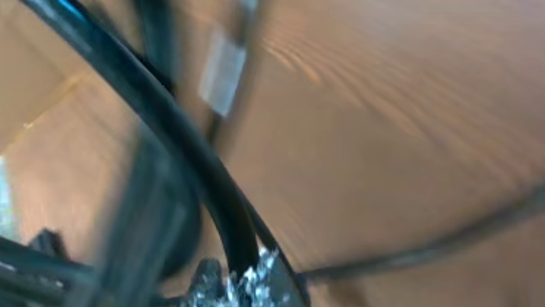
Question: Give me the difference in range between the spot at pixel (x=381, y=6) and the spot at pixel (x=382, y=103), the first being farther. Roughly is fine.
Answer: 10 cm

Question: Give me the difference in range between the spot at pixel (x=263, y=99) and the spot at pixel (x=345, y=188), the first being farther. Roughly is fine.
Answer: 14 cm

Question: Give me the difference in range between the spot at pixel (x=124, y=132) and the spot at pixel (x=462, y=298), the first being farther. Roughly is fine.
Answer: 36 cm

